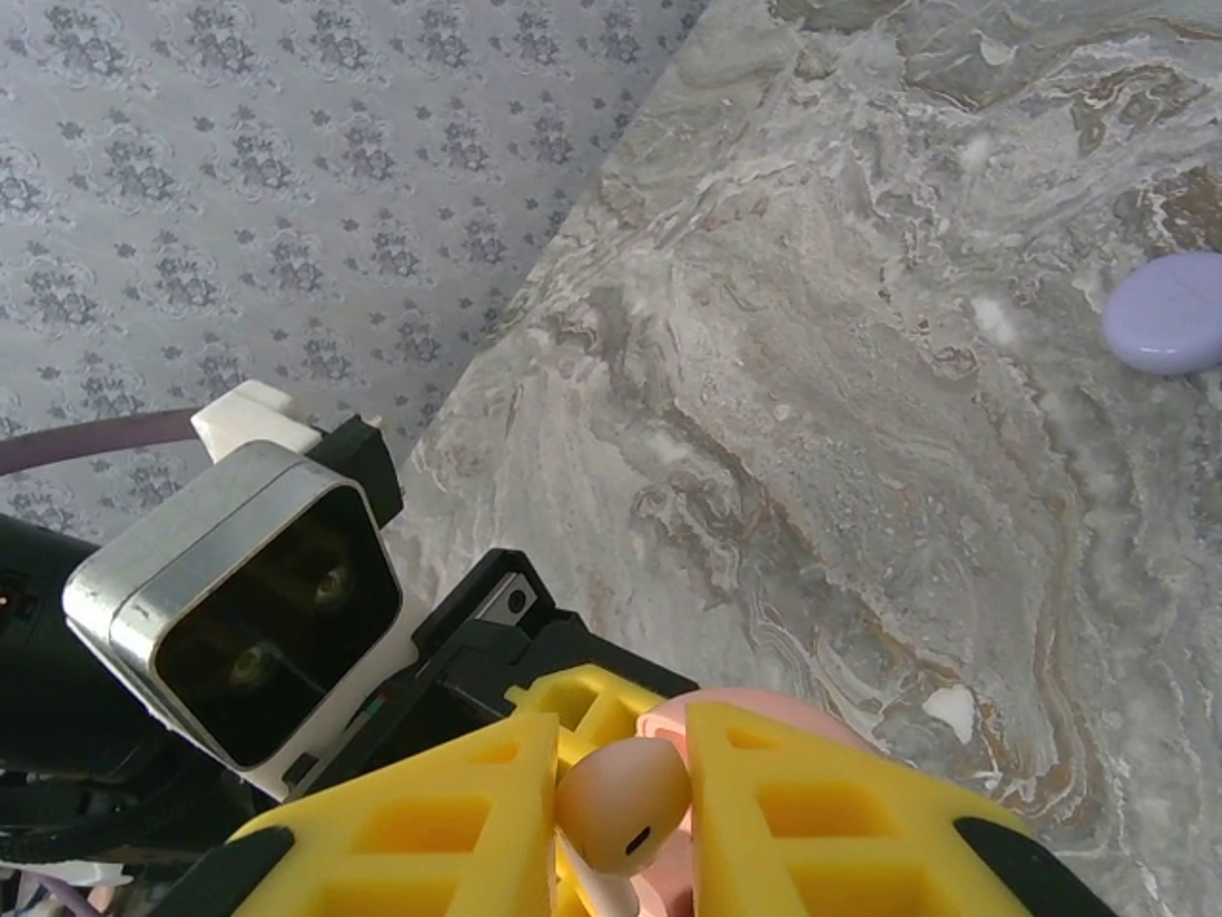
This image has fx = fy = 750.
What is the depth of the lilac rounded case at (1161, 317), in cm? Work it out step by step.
True size ≈ 4.7 cm
Opposite edges: (1161, 256), (1161, 373)
Apparent size = 373 - 256 = 117 px
Distance from the camera = focal length * true size / apparent size = 750 * 4.7 / 117 = 30.1 cm
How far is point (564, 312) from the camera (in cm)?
62.2
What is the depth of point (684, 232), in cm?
54.9
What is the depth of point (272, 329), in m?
0.65
